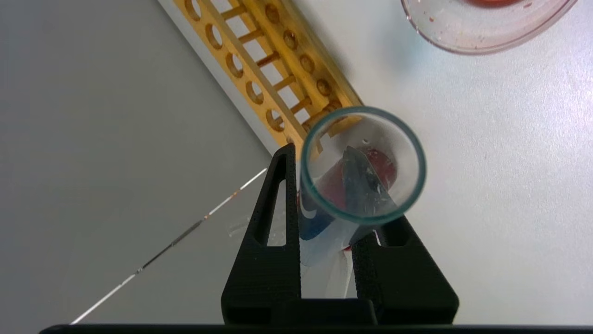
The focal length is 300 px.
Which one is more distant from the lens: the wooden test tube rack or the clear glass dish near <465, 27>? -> The wooden test tube rack lies farther out.
